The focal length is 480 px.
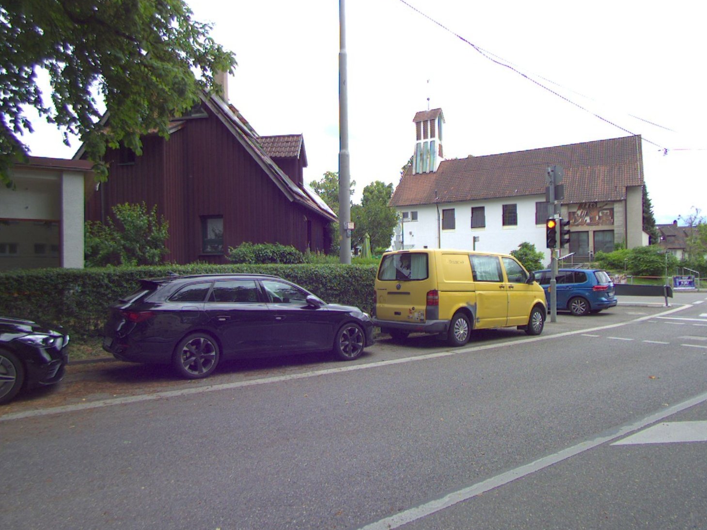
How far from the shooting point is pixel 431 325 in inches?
372

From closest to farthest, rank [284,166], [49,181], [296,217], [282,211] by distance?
[49,181] → [282,211] → [296,217] → [284,166]

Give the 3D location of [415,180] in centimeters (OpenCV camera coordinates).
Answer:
(739, -985, 5878)

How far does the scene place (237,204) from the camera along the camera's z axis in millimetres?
16598

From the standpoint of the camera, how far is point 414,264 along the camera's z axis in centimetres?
997

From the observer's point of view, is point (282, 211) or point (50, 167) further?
point (282, 211)

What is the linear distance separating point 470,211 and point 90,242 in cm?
4468

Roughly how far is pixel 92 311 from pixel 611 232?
4620 centimetres

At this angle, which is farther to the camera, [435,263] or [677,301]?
[677,301]

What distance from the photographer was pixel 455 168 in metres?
57.6

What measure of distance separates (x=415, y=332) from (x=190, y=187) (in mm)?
9919

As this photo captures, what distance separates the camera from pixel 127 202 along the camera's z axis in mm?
15583

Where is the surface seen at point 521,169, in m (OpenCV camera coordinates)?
(18.03, -9.92, 52.92)

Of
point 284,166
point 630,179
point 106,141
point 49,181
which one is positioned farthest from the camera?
point 630,179

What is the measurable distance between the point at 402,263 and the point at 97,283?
20.7 ft

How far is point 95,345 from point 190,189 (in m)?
9.61

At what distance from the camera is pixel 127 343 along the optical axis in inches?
247

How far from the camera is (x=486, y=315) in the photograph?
1063 centimetres

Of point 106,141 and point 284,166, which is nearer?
point 106,141

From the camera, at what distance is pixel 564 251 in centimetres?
4679

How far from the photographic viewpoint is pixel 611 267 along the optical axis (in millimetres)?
37373

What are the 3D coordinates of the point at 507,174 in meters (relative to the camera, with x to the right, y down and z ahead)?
(16.63, -9.43, 53.05)

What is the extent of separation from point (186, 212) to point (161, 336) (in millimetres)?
11386
